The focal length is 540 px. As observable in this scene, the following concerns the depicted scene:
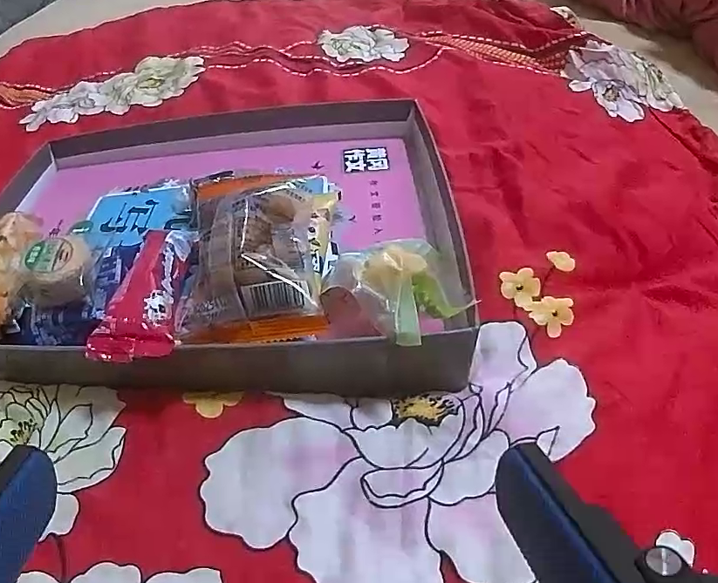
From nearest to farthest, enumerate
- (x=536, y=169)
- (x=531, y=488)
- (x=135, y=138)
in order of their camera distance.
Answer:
(x=531, y=488) < (x=536, y=169) < (x=135, y=138)

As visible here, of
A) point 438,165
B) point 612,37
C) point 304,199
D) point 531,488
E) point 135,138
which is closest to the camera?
point 531,488

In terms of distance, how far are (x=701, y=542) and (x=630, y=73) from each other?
0.447 meters

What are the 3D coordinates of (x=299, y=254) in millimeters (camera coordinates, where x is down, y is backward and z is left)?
(-16, -233, 26)

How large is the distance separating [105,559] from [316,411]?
107 millimetres

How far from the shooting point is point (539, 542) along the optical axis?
90 mm

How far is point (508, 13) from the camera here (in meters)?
0.513

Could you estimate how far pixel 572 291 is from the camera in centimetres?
27.0

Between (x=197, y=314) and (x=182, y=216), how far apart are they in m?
0.124

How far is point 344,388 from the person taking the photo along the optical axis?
0.229 metres

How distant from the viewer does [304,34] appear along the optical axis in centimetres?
54.4

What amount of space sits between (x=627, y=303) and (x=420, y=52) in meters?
0.340

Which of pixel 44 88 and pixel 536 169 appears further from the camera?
pixel 44 88

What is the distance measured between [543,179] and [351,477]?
0.758 feet

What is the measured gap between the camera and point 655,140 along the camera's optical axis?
397mm

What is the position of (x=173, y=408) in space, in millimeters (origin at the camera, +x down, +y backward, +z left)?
(52, -223, 81)

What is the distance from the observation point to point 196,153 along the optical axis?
0.386 m

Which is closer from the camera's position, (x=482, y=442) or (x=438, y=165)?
(x=482, y=442)

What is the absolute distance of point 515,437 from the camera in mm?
205

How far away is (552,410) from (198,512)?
0.150m

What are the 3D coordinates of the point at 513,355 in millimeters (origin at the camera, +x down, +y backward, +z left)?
(29, -242, -72)

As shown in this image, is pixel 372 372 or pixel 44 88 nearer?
pixel 372 372

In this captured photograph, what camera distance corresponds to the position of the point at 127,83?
491mm
